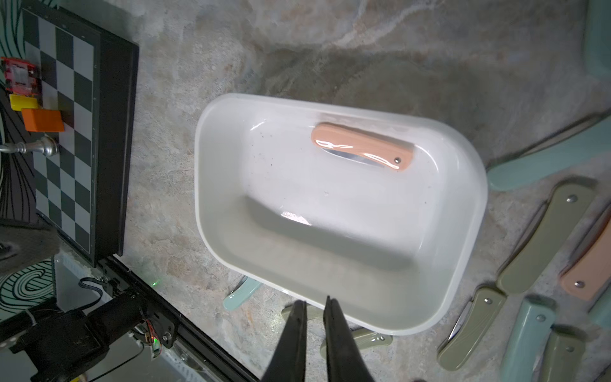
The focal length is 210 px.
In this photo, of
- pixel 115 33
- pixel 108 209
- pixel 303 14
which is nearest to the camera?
pixel 303 14

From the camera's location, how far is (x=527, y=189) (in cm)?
18.0

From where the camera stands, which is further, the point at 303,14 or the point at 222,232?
the point at 222,232

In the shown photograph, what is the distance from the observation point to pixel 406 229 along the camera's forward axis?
21.6cm

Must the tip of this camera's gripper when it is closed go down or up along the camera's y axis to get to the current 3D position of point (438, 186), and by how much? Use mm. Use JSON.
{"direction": "up", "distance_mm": 53}

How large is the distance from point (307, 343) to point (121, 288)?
38.2 centimetres

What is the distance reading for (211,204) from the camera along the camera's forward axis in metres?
0.249

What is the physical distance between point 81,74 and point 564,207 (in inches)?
21.06

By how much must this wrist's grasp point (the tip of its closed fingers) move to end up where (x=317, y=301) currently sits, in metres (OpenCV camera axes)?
(0.007, 0.050, 0.112)

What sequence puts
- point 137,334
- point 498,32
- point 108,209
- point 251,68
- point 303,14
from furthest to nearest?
point 137,334 → point 108,209 → point 251,68 → point 303,14 → point 498,32

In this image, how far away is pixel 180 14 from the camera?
0.245 meters

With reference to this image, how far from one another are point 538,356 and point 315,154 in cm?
28.1

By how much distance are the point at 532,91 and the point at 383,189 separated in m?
0.130

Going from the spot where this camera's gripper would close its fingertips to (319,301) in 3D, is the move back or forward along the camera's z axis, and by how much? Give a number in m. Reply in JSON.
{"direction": "forward", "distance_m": 0.112}

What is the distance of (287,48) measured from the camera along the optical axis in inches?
8.49

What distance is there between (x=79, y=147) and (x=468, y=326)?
1.788ft

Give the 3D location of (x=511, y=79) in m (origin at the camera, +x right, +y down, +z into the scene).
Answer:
(0.158, -0.080, 0.168)

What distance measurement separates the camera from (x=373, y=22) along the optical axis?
7.41 inches

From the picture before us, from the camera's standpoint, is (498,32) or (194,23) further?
(194,23)

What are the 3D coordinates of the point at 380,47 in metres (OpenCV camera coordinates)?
(0.063, -0.117, 0.191)

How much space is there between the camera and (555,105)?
16.3cm

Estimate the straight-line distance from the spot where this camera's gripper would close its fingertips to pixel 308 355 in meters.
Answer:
0.269

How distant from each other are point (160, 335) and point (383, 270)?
436mm

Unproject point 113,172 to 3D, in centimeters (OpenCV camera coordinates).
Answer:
(-29.7, -2.4, 32.4)

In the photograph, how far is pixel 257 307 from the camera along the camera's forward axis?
1.034 ft

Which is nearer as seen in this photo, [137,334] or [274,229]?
[274,229]

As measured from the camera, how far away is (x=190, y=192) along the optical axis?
30.5cm
